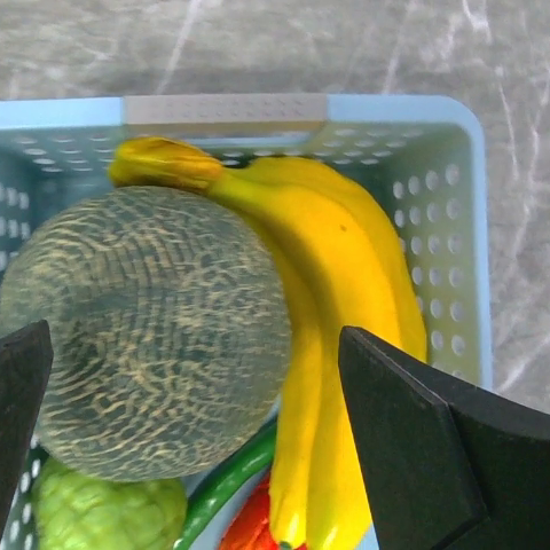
Q1. fingertips—the dark green netted round fruit at (146, 274) distance, in centimetres?
A1. The dark green netted round fruit at (146, 274) is 2.6 cm away.

Q2. Tell me how far the end effector's fingertips are from the light-blue perforated plastic basket at (31, 148). I need it in centimetres.
A2. Close to 11.9 cm.

